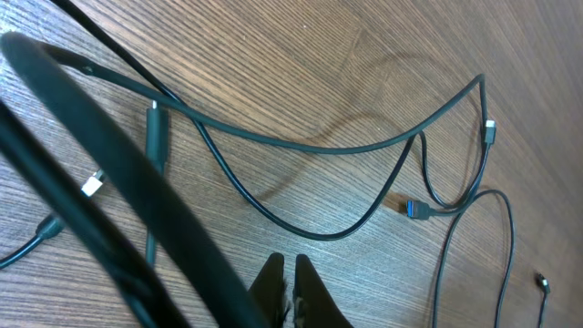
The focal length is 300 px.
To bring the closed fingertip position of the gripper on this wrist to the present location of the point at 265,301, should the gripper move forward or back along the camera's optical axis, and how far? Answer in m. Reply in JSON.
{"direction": "back", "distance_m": 0.032}

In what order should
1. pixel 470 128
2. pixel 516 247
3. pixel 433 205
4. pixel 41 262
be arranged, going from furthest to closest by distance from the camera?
1. pixel 516 247
2. pixel 470 128
3. pixel 433 205
4. pixel 41 262

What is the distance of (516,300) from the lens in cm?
35.8

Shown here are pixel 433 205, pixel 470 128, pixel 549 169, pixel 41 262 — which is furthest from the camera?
pixel 549 169

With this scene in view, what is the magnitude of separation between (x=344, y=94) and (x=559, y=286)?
47.9cm

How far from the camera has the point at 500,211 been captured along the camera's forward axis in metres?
0.32

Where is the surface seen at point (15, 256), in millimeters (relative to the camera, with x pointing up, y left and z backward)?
(-37, 111, -117)

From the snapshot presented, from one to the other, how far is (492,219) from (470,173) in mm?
71

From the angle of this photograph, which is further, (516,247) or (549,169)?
(549,169)

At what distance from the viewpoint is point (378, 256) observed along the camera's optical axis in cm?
22.6

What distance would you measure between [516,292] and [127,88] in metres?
0.45

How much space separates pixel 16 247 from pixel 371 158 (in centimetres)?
19.7

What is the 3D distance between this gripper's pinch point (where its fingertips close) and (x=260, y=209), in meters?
0.08

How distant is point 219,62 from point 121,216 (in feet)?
0.29

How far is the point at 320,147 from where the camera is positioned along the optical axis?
0.19 m

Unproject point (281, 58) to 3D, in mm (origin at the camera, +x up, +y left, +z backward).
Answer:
(62, 7, -172)

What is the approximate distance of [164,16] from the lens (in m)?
0.14

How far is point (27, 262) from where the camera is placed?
120 millimetres

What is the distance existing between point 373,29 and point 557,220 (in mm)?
408

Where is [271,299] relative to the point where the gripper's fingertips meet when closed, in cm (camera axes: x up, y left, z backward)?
(0.4, 0.4, 3.0)

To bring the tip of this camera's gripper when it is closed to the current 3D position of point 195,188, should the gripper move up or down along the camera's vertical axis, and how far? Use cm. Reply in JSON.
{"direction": "up", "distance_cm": 2.2}

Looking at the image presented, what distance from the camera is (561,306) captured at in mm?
438

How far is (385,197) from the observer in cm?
22.5

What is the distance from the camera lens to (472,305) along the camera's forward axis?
0.30 meters

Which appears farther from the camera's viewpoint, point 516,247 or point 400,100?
point 516,247

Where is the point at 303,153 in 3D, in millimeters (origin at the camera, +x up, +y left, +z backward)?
(7, -7, -185)
